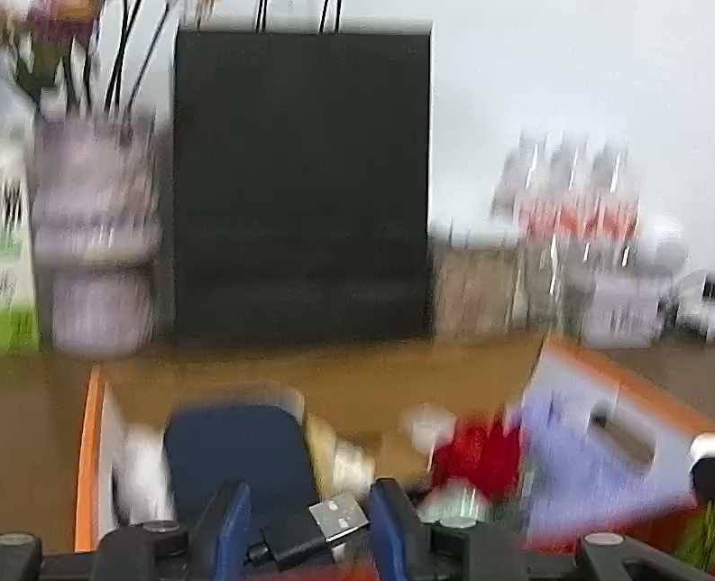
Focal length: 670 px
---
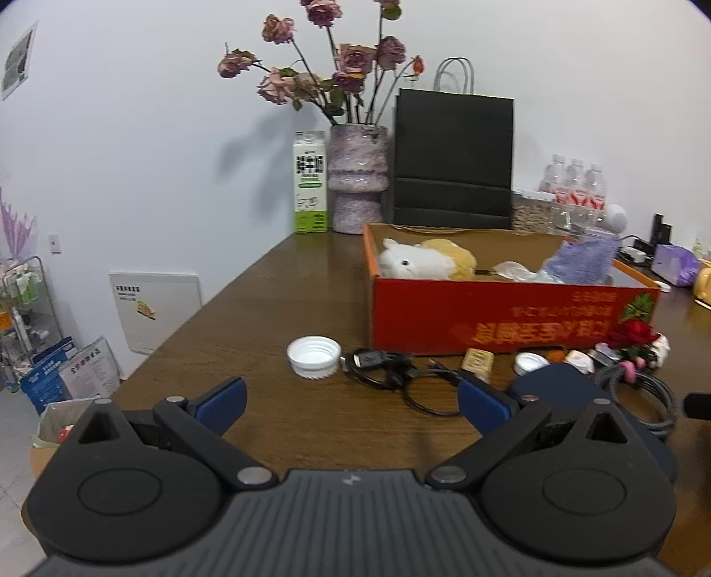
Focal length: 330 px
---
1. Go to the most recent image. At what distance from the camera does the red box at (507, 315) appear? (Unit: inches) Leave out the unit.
10.1
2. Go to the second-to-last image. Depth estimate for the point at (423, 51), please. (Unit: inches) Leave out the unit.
25.1
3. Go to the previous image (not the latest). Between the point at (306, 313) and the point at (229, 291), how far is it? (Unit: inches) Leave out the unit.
3.1
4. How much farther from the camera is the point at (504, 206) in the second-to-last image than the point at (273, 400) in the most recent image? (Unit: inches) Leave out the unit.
22.5
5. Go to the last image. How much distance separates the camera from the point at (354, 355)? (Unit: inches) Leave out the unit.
10.2
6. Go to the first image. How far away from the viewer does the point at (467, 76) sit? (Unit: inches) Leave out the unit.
30.3
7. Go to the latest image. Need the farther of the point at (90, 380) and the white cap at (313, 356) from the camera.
point at (90, 380)
